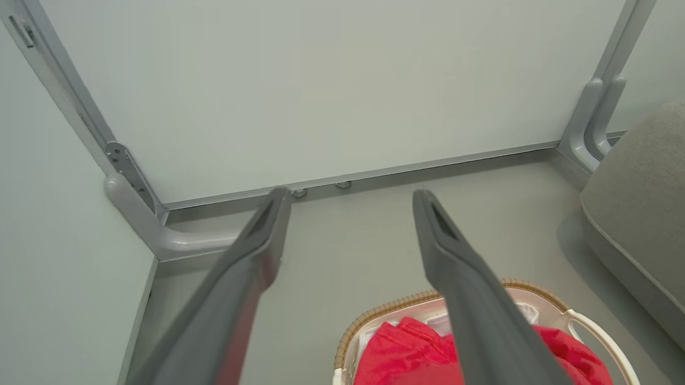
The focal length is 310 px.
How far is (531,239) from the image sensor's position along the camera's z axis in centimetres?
61.3

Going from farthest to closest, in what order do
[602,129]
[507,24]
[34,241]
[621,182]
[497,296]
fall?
[602,129], [507,24], [621,182], [34,241], [497,296]

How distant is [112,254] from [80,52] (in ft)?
0.95

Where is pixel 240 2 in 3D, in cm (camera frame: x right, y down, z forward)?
(-14.2, -26.7, 41.4)

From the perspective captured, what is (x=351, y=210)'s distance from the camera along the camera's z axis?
0.70m

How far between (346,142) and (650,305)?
0.56 metres

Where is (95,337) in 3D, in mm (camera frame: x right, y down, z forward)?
(-297, 175, 360)

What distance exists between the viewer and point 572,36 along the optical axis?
553mm

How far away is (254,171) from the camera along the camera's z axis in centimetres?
61.3

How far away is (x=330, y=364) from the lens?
46.8 centimetres

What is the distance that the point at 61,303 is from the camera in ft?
1.04

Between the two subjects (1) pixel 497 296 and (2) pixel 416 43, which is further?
(2) pixel 416 43

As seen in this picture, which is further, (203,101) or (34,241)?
(203,101)

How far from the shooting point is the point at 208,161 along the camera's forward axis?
1.888ft

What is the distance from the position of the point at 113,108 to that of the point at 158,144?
0.284 feet

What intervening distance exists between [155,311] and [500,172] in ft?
2.65

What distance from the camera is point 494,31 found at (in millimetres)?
518
